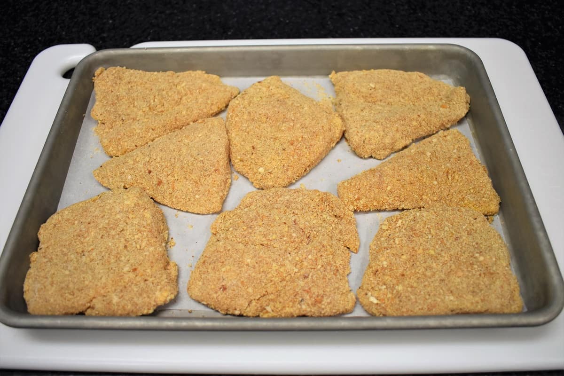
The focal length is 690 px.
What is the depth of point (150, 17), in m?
0.81
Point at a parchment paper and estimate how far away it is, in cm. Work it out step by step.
Pixel: (200, 225)
Edge pixels: (58, 208), (477, 154)
Span in the image = sqrt((477 - 58)**2 + (208 - 154)**2) = 422 px
Physical span ~ 37.9 cm
Depth = focal length * physical span / span in the image = 690 * 37.9 / 422 = 62.0 cm
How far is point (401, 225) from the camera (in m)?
0.58
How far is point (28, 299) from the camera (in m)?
0.54
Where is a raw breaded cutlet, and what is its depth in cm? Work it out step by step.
Pixel: (279, 256)
Edge pixels: (189, 279), (357, 235)
Span in the image = sqrt((357 - 189)**2 + (279 - 235)**2) = 174 px
Physical span ~ 14.0 cm
Depth = focal length * physical span / span in the image = 690 * 14.0 / 174 = 55.5 cm
